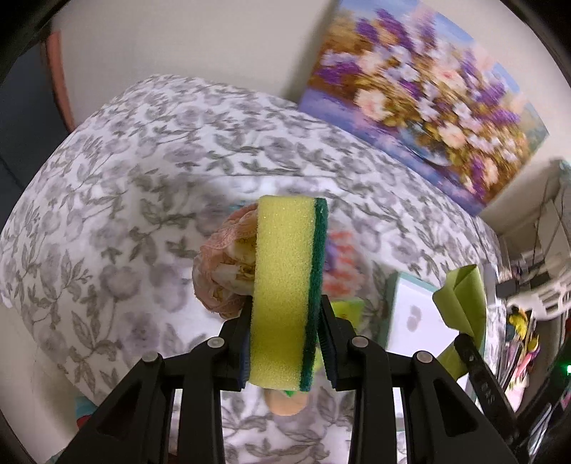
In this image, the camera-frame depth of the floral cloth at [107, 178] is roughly 269 mm.
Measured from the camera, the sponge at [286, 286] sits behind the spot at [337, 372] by 22 mm.
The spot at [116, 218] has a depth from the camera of 253 mm.
